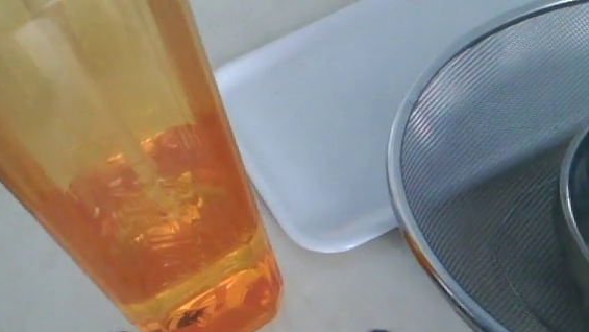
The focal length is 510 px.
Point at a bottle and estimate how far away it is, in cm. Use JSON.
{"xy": [84, 99], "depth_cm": 14.1}
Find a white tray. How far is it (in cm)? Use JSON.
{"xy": [312, 99], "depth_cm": 36.3}
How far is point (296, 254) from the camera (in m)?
0.291
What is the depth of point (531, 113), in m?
0.280
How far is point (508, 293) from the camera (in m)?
0.244
